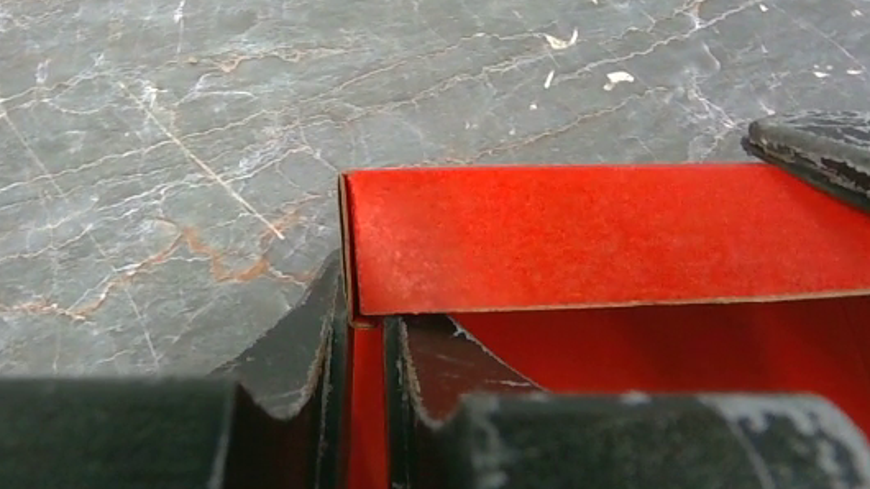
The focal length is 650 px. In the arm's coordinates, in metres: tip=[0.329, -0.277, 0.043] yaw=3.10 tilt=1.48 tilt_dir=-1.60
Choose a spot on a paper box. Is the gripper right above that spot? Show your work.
Paper box: at (614, 237)
Where the gripper would land: (367, 269)
Offset right in the image ≈ 0.042 m
Offset up in the image ≈ -0.019 m, ignoring height (the point only appears above the landing spot because of the viewpoint)
Image right, in the arm's axes = (cos(yaw), sin(yaw)) = (cos(3.10), sin(3.10)) = (-0.999, 0.042)
Image up, in the arm's axes = (-sin(yaw), cos(yaw)) = (-0.042, -0.999)
Move = offset right × image right + offset up × image up = 0.042 × (-0.999, 0.042) + (-0.019) × (-0.042, -0.999) = (-0.041, 0.021) m
Target = tip + move = (0.329, -0.277) + (-0.041, 0.021) = (0.288, -0.256) m
Length of the move = √((-0.041)² + 0.021²) = 0.046 m
Lined up (within 0.02 m)? 0.046 ≥ 0.02, so no
